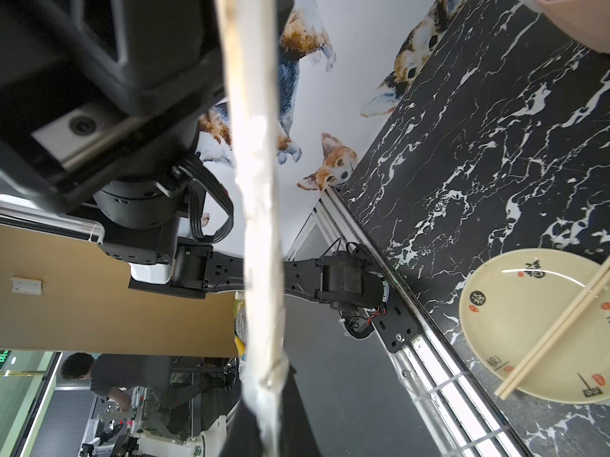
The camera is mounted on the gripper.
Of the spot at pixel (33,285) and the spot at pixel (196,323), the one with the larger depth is the spot at pixel (196,323).
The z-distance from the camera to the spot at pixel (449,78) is 50 cm.
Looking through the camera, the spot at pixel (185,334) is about 110 cm away.
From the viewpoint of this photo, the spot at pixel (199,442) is 78 cm away.
